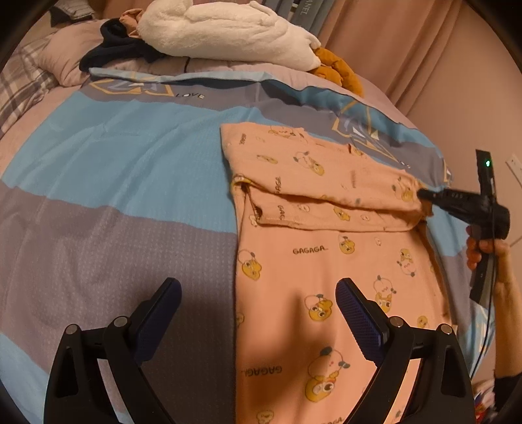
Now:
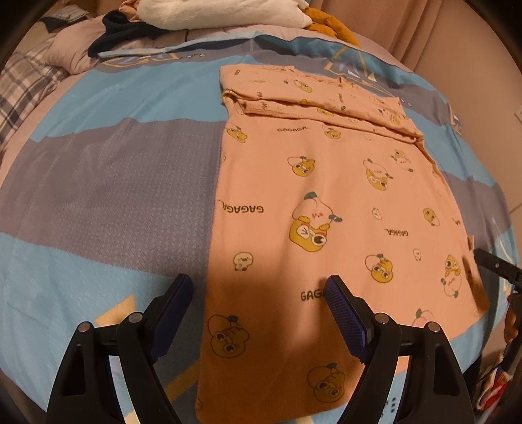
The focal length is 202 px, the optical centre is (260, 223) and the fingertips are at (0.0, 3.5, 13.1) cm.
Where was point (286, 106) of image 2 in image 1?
[302, 207]
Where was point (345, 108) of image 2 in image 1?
[360, 200]
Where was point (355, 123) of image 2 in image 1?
[367, 221]
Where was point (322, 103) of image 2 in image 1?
[340, 199]
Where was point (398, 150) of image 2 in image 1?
[404, 250]
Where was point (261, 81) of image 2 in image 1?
[272, 160]
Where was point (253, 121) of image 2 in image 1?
[267, 235]
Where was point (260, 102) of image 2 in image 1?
[277, 207]
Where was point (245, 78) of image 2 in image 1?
[252, 150]
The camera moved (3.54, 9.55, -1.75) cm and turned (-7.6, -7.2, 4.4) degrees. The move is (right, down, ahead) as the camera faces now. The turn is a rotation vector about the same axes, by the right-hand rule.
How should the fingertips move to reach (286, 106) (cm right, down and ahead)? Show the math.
Same point in image 1: (302, 207)
Lens distortion: too large to triangulate
Estimated depth ~ 21.4 cm
Right of the camera ~ 3.2 cm
Down from the camera ~ -14.3 cm
From the fingertips = (right, down, depth) - fingertips = (3.2, -14.3, 21.4) - (0.0, 3.5, 13.1) = (3.2, -17.8, 8.3) cm
Between the fingers? no
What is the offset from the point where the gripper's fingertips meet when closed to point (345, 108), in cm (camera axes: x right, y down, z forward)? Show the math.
Same point in image 1: (360, 200)
Lens distortion: too large to triangulate
Estimated depth ~ 24.1 cm
Right of the camera ~ 12.5 cm
Down from the camera ~ -16.9 cm
From the fingertips = (right, down, depth) - fingertips = (12.5, -16.9, 24.1) - (0.0, 3.5, 13.1) = (12.5, -20.4, 11.0) cm
Between the fingers? no
